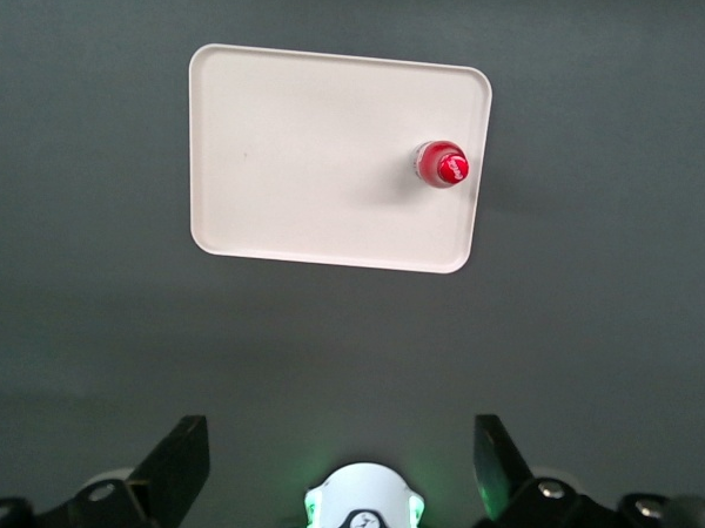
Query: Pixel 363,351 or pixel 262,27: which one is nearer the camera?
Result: pixel 262,27
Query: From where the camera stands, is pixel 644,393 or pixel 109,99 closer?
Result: pixel 109,99
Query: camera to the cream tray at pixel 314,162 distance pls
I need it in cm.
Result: 59.6cm
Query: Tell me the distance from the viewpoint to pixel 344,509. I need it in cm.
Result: 64.5cm
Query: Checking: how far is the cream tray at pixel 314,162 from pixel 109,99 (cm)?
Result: 27.1cm
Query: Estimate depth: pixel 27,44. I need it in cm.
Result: 57.0cm
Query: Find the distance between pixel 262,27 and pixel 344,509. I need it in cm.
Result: 65.9cm
